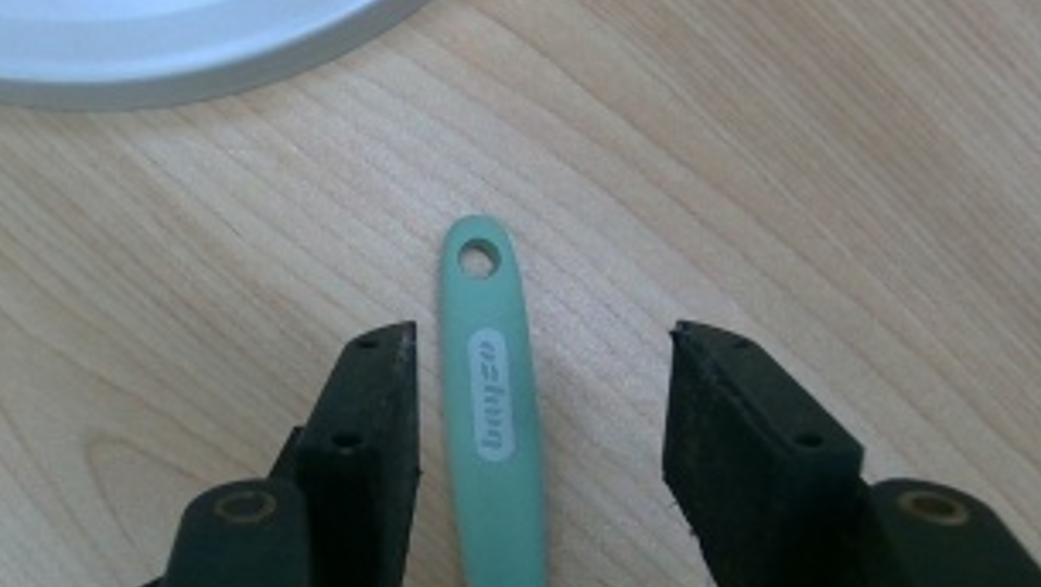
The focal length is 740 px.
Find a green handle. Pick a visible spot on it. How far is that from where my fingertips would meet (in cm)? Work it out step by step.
Where the fingertips would meet: pixel (542, 377), depth ≈ 11.2 cm
Green handle: pixel (493, 414), depth ≈ 14.0 cm
Forward = object depth - fingertip depth = 14.0 - 11.2 = 2.8 cm
Right of the fingertips ≈ -0.7 cm
Down from the fingertips ≈ 0.9 cm
Straight-line distance = √(forward² + right² + down²) = √(2.8² + (-0.7)² + 0.9²) = 3.0 cm
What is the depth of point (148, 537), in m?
0.14
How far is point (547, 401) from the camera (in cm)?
14.8
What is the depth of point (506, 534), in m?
0.14
